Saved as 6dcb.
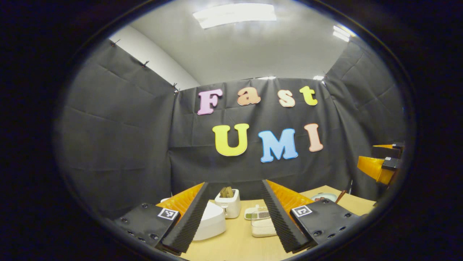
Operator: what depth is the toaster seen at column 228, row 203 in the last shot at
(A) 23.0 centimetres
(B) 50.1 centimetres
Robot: (B)
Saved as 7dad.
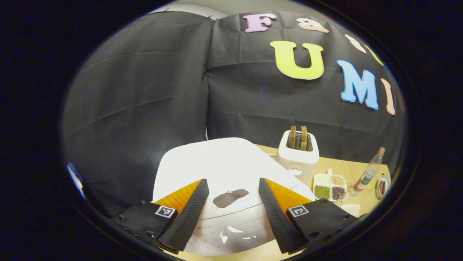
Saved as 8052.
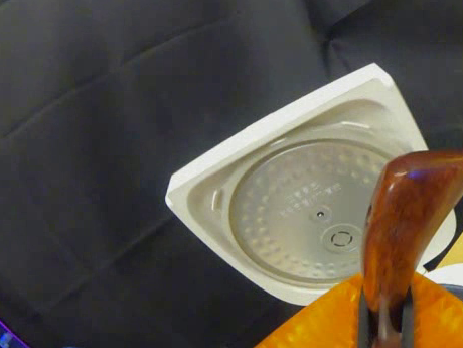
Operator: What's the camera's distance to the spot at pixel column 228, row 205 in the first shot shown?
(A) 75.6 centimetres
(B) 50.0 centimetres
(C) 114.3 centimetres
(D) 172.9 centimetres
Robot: (B)
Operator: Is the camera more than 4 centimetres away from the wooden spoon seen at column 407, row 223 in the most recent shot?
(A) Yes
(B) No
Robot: (A)
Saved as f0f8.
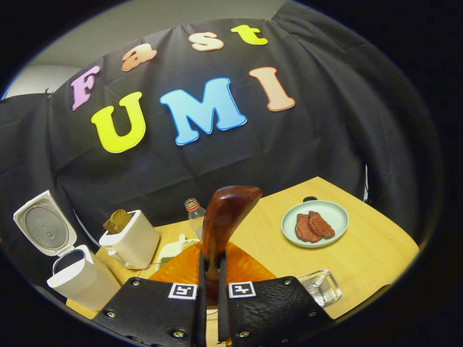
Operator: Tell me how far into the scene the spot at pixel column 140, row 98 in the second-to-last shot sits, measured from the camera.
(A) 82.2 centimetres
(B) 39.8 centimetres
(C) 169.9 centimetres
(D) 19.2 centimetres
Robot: (A)
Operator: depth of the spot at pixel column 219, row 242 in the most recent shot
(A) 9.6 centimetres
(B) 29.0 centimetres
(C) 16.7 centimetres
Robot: (A)
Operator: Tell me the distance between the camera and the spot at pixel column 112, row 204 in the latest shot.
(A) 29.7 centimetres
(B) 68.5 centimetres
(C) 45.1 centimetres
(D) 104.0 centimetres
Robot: (B)
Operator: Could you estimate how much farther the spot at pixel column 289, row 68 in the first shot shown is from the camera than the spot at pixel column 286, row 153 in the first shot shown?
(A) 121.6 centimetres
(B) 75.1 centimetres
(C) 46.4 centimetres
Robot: (A)
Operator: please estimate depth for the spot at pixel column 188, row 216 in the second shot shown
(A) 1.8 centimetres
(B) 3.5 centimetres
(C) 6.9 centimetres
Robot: (C)
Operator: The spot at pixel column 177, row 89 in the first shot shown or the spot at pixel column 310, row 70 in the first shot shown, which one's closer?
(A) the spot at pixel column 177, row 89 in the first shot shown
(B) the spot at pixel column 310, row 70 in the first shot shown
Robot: (A)
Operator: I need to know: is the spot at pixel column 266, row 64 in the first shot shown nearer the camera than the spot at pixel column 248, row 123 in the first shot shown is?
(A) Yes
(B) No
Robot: (B)
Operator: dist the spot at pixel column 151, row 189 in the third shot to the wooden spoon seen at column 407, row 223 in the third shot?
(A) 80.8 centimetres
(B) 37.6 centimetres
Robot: (A)
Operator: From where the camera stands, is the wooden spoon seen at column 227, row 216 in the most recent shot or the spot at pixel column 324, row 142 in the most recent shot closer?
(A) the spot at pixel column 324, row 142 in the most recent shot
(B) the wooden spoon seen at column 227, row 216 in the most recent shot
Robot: (B)
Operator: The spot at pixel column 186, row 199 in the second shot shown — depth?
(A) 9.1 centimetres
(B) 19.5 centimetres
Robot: (A)
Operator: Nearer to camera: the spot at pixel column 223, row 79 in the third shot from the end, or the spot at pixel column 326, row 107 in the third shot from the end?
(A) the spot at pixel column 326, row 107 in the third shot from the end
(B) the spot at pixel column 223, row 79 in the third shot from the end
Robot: (A)
